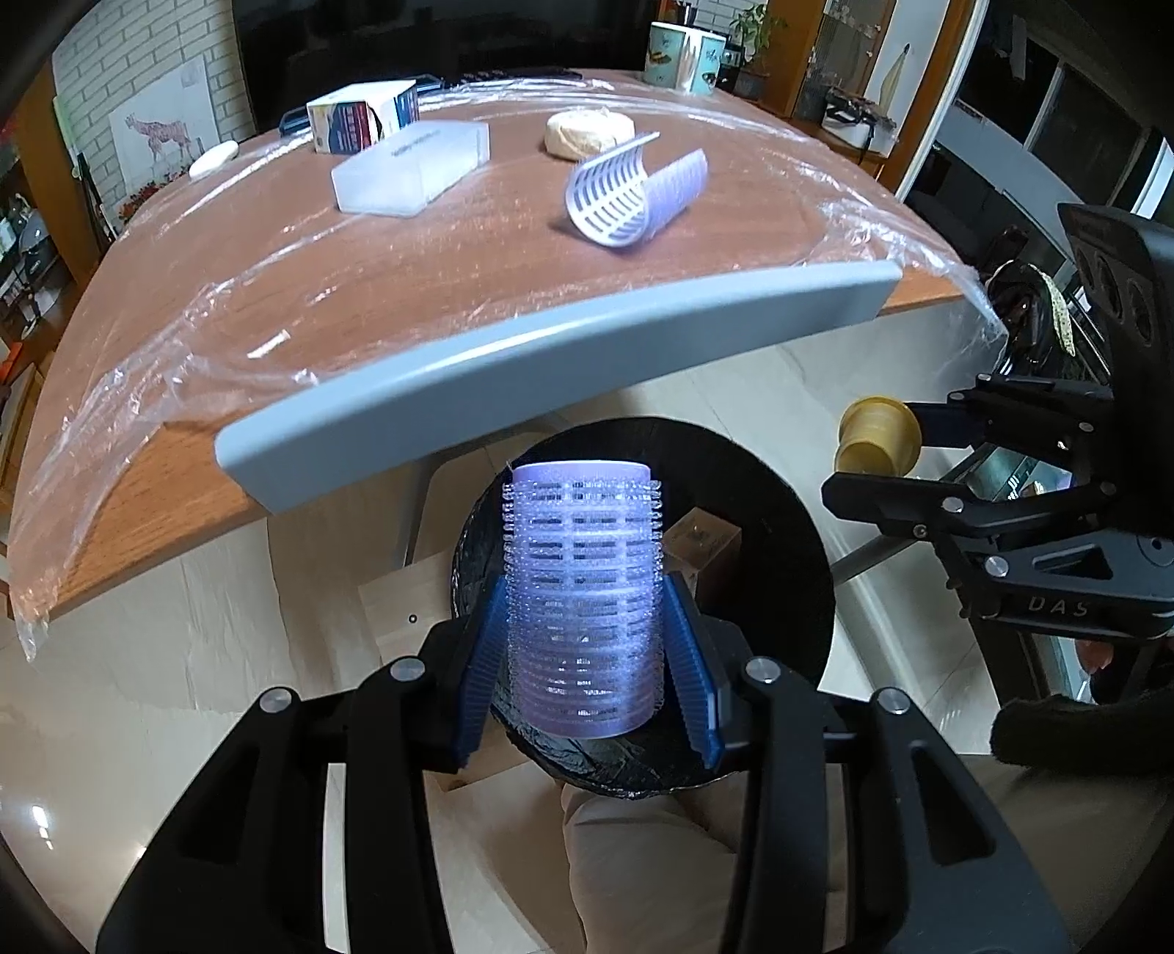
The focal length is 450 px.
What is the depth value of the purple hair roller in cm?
Approx. 10.0 centimetres.

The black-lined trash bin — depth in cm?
Approx. 27.4 centimetres.

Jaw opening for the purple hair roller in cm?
Approx. 3.7 centimetres.

